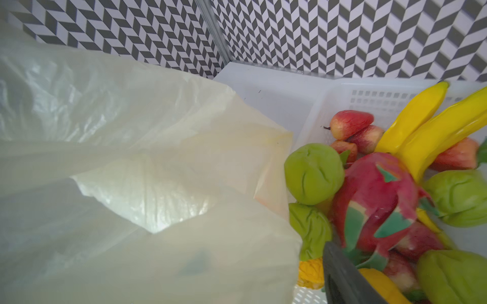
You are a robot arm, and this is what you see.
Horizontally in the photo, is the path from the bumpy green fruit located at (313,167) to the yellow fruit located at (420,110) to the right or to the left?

Right

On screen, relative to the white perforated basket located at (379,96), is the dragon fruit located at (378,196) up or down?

Down

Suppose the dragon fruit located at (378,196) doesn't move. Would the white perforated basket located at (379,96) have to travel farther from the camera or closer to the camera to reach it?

Closer

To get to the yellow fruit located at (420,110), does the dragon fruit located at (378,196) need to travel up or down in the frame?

Up

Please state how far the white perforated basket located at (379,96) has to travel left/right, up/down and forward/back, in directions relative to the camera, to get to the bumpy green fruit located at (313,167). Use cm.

Left: 14 centimeters, down: 11 centimeters, back: 9 centimeters

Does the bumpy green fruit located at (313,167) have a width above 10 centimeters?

No

